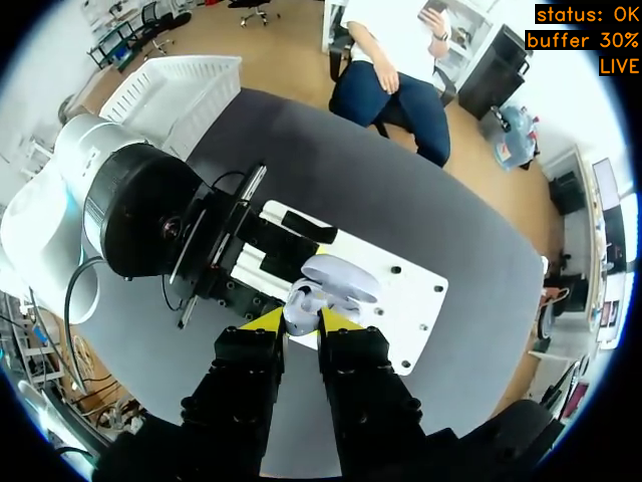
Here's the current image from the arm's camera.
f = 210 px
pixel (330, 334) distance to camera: 8.5cm.
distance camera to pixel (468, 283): 27.8cm.
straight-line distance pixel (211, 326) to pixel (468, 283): 41.0cm.
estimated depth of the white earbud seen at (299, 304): 10.5cm.
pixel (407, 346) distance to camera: 25.2cm.
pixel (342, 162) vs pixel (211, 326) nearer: Pixel (211, 326).
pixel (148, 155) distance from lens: 6.9cm.
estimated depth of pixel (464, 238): 29.2cm.
